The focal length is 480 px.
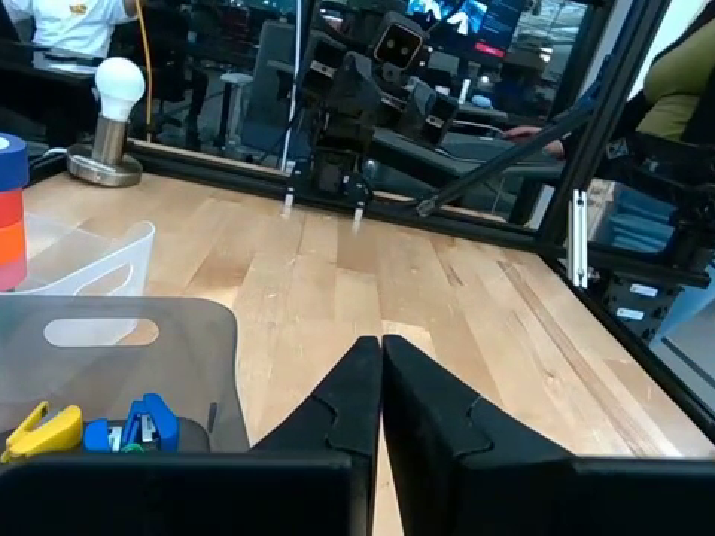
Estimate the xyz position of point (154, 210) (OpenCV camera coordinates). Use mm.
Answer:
(-252, -71, 584)

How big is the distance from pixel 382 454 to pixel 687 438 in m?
0.28

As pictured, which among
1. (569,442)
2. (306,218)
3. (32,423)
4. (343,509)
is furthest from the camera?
(306,218)

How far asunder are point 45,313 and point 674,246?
3.044ft

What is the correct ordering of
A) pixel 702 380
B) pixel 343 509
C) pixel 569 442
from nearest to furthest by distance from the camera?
pixel 343 509
pixel 569 442
pixel 702 380

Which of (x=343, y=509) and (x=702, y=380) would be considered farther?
(x=702, y=380)

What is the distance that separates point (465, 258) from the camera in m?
0.69

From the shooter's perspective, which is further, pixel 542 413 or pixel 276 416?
pixel 542 413

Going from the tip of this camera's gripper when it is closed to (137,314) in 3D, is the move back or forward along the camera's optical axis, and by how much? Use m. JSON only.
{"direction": "forward", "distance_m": 0.150}

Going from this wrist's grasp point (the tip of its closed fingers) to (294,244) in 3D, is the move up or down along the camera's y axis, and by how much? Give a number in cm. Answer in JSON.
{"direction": "up", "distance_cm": 4.9}

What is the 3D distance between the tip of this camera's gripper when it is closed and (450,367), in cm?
33.2

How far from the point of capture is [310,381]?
362 millimetres

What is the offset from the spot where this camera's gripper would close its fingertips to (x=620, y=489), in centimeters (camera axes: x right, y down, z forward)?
(1.5, -0.4, -7.4)

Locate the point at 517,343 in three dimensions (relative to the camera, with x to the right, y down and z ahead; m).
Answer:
(0.162, 0.077, 0.498)

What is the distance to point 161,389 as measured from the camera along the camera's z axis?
11.39 inches

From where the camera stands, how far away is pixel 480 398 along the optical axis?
0.07 metres

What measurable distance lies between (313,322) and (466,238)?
0.41 m

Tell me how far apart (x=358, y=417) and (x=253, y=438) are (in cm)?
25.6

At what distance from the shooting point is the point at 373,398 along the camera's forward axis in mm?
74

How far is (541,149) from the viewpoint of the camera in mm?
757

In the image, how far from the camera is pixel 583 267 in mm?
703

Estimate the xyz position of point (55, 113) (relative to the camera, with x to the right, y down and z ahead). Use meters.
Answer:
(-1.298, -0.664, 1.997)

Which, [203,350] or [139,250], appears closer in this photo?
[203,350]

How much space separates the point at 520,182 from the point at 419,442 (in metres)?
0.80

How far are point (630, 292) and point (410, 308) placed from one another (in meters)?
0.50

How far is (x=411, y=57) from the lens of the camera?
550mm

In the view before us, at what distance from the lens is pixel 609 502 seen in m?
0.04
